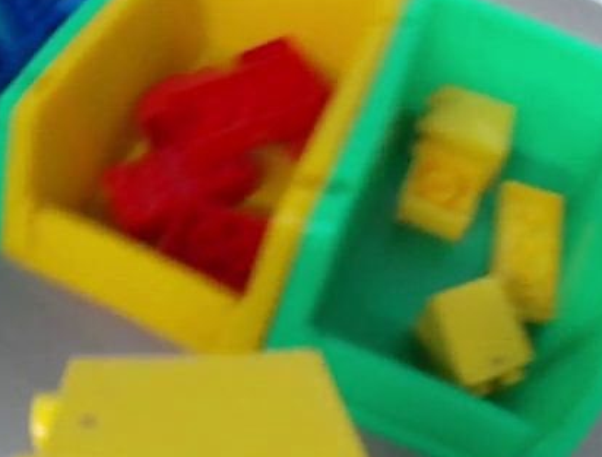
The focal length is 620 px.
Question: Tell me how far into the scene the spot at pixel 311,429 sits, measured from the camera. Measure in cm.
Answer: 7.3

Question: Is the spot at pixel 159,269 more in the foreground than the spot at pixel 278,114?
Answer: yes

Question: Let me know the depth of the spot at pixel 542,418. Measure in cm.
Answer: 20.7

